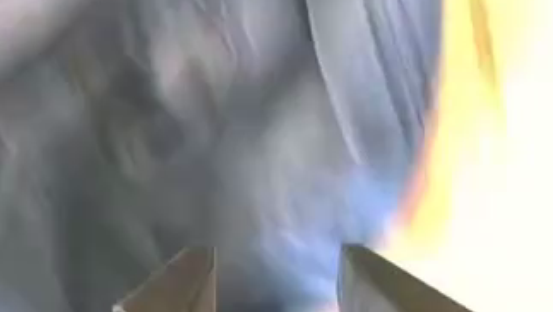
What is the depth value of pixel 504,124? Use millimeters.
Roughly 200 mm from the viewpoint.
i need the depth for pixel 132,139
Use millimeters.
Around 189 mm.
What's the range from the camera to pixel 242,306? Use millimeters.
Around 177 mm.
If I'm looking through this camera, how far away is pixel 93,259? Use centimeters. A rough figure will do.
Roughly 19 cm.
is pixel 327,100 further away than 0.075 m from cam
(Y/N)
Y
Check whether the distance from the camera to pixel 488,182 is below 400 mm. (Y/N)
Y
